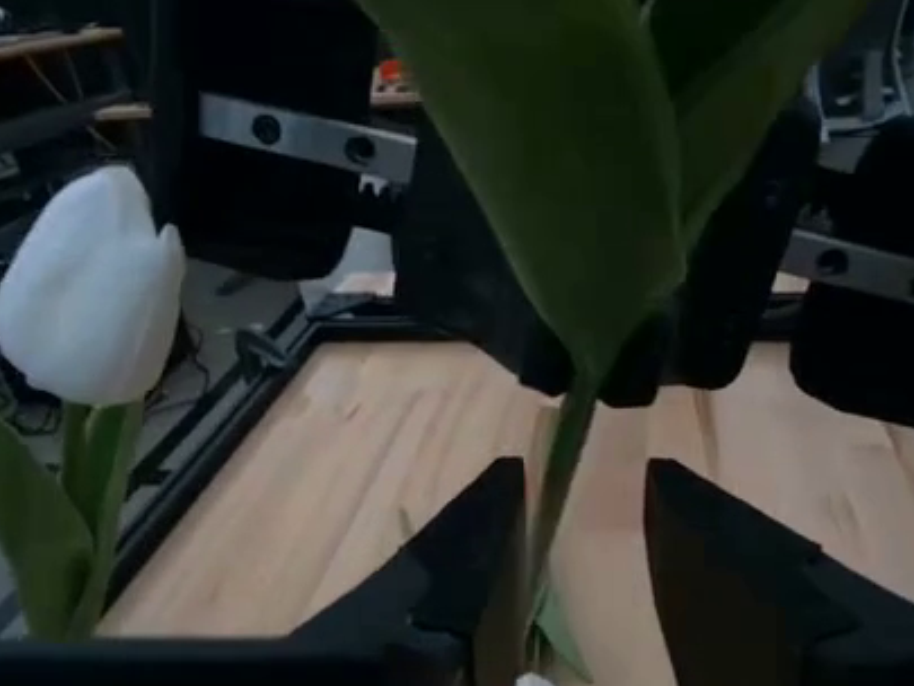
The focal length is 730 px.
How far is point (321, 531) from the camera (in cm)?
51.9
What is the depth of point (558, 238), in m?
0.088
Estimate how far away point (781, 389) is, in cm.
63.2
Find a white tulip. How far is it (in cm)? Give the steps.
Position in the image: (84, 308)
Endpoints: (49, 391), (146, 197)
Apparent size = √((146 - 49)² + (391 - 197)²) = 217 px
Real size ≈ 4.3 cm
Distance = focal length · real size / apparent size = 730 · 4.3 / 217 = 14.5 cm
